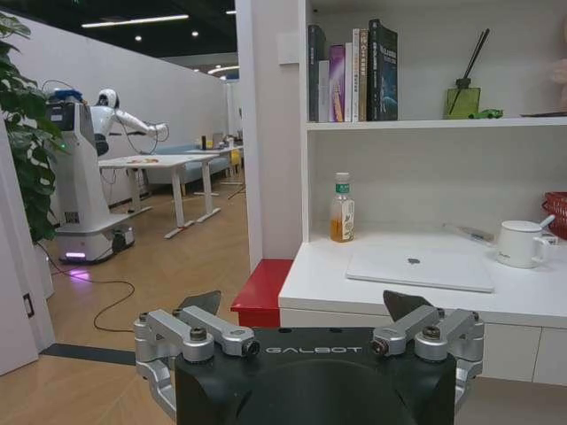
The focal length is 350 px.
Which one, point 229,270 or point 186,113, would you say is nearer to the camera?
point 229,270

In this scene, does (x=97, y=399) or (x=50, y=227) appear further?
(x=50, y=227)

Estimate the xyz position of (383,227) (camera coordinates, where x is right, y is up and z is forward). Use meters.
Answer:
(0.325, -0.036, 1.157)

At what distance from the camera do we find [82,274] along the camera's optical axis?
271.3 cm

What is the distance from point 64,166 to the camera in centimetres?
271.9

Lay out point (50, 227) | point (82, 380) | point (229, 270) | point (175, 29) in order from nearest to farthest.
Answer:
point (82, 380), point (50, 227), point (229, 270), point (175, 29)

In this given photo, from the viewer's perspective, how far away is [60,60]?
3.920 metres

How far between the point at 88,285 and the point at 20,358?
892 millimetres

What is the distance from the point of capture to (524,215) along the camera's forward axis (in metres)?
1.098

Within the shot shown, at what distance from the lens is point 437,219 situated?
117.4 cm

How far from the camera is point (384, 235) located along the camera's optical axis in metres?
1.088

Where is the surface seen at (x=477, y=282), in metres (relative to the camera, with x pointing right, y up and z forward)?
(0.406, -0.138, 0.733)

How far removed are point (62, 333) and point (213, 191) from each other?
383.6 centimetres

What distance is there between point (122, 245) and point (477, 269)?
3050 millimetres

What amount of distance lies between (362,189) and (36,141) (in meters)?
2.140

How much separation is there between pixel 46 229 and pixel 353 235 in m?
2.118

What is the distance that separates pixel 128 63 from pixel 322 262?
17.305ft

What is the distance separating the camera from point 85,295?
7.779 ft

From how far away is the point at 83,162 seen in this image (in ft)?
8.955

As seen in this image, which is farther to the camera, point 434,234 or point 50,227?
point 50,227

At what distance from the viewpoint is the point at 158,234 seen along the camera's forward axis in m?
3.661

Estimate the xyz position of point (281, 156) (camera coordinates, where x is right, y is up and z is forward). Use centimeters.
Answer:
(-1.4, 21.4, 122.9)

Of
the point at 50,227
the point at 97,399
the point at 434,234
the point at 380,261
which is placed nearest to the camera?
the point at 380,261
